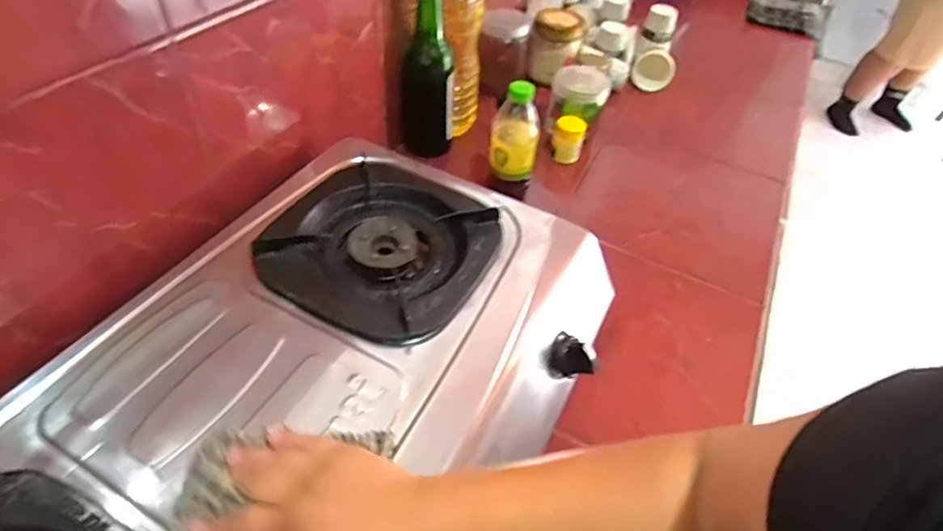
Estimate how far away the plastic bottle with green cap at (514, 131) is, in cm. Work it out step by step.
Opposite edges: (520, 79), (509, 182)
Actual size: about 14.4 cm
Size in the image = sqrt((520 - 509)^2 + (182 - 79)^2) = 104 px
Focal length: about 540 px
Depth = focal length * actual size / size in the image = 540 * 14.4 / 104 = 74.8 cm
